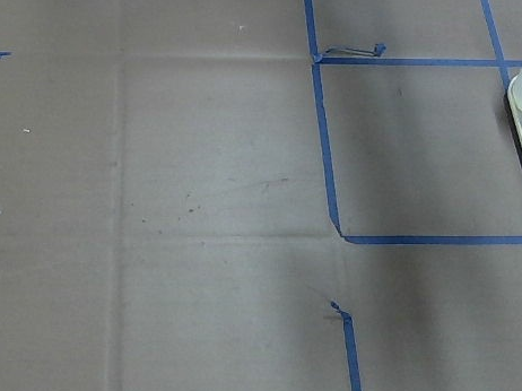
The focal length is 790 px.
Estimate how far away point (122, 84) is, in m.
0.952
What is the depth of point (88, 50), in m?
0.978
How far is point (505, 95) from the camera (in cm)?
96.5
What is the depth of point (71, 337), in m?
0.799
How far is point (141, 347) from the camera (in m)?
0.798
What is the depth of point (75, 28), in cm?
98.9
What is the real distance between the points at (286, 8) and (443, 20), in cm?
20.7
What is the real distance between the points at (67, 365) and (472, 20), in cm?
66.7
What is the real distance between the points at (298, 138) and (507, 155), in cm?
24.8
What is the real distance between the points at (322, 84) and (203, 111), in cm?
15.4
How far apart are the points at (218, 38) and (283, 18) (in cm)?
9.2
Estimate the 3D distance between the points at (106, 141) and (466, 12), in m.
0.506
